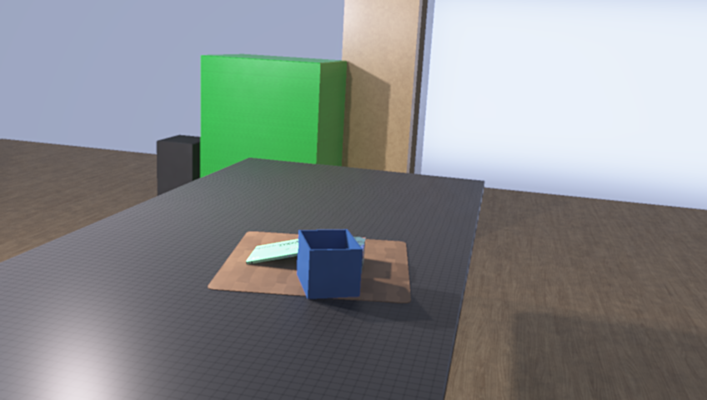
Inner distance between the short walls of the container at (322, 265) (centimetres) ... 10cm
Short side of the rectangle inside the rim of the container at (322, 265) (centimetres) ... 7cm
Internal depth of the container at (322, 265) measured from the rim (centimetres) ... 7cm
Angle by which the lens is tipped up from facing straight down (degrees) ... 76 deg
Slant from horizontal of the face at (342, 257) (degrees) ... 90 deg
